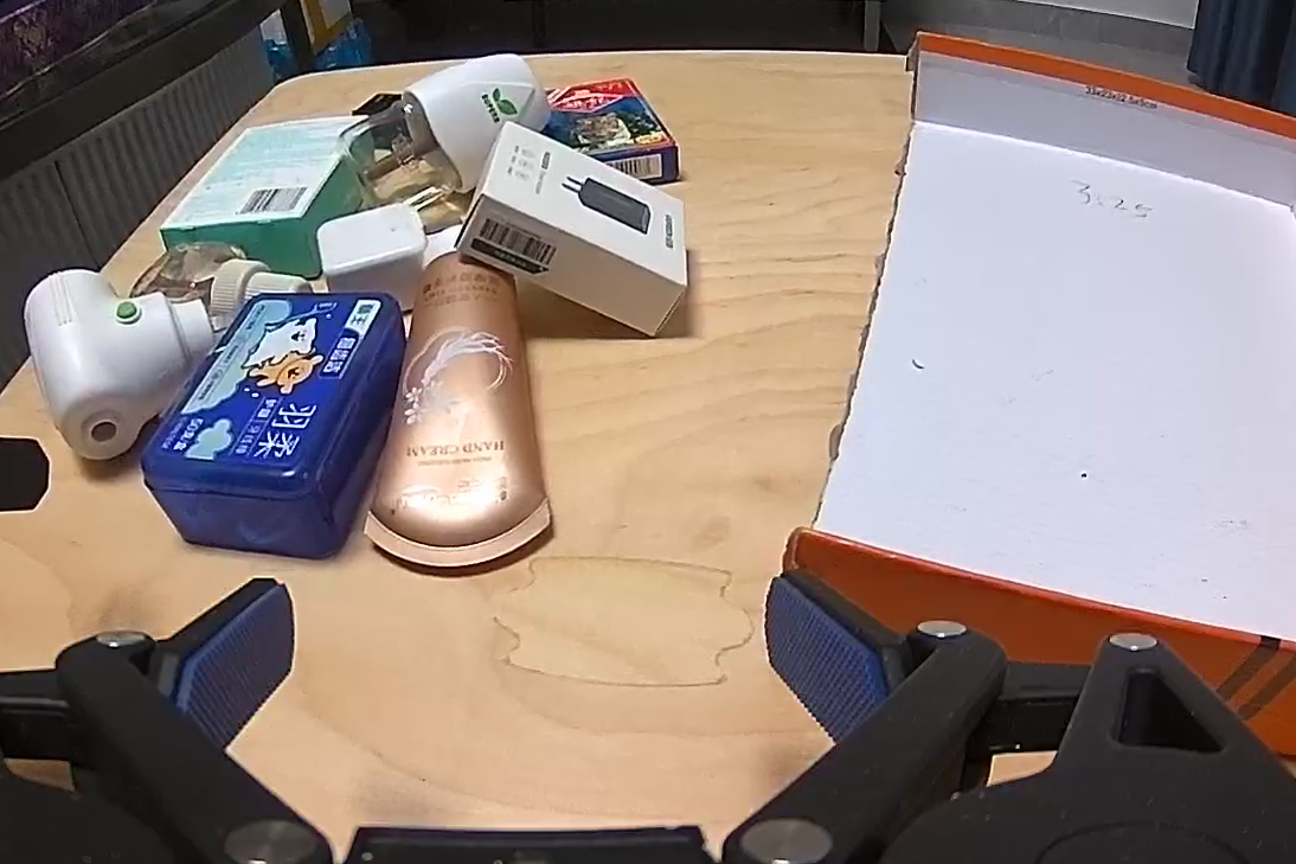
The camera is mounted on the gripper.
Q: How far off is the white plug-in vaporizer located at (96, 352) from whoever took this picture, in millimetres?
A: 264 millimetres
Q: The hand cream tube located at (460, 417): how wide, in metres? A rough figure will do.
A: 0.04 metres
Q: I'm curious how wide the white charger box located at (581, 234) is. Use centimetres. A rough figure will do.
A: 8 centimetres
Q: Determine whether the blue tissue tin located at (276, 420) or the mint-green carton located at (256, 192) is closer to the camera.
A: the blue tissue tin
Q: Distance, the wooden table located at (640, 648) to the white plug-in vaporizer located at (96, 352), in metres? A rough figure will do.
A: 0.19 metres
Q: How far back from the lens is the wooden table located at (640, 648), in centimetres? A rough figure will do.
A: 21 centimetres
